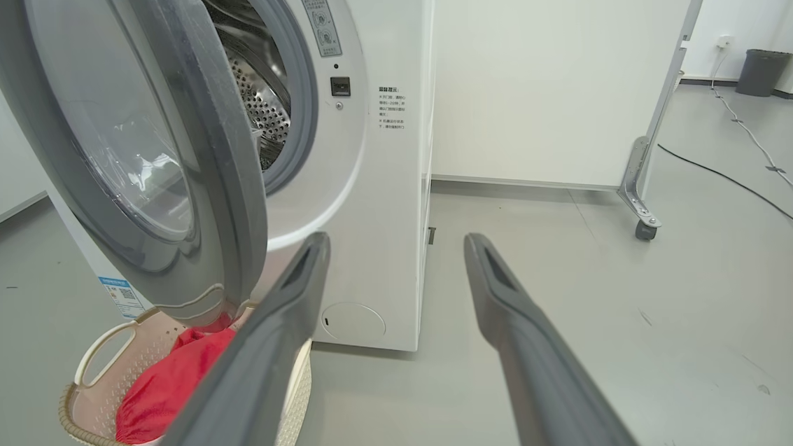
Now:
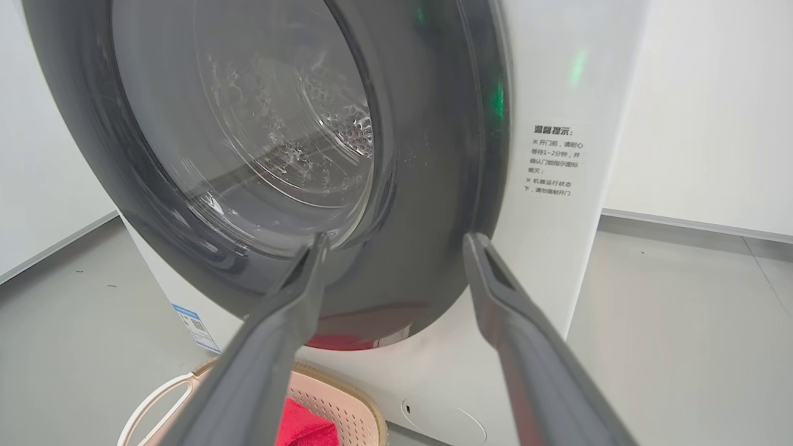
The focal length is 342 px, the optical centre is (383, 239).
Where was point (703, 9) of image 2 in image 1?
[518, 21]
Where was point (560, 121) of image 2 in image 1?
[390, 81]
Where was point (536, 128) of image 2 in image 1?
[379, 88]
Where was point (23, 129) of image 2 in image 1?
out of view
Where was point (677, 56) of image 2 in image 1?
[505, 56]
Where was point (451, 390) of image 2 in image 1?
[357, 293]
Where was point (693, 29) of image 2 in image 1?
[513, 36]
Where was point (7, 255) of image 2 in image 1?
out of view
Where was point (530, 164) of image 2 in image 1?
[380, 111]
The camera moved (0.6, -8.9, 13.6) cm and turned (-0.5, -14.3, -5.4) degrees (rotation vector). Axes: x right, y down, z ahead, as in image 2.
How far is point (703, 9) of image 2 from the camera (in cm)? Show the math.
Same point in image 1: (518, 21)
Lens distortion: too large to triangulate
Estimated depth ≈ 54.9 cm
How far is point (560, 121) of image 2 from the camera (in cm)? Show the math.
Same point in image 1: (390, 81)
Lens distortion: small
Corrected for the turn = (390, 81) rotated by (0.5, 14.3, 5.4) degrees = (494, 76)
Parallax in x = 494 - 560 = -66 px
Pixels from centre = 494 - 383 = 111 px
Depth = (focal length · move right - pixels from centre · move ahead) / parallax = (342 · 0.6 - 111 · 13.6) / (-66) = (205.2 - 1509.6) / (-66) = -1304.4 / (-66) = 19.8 cm
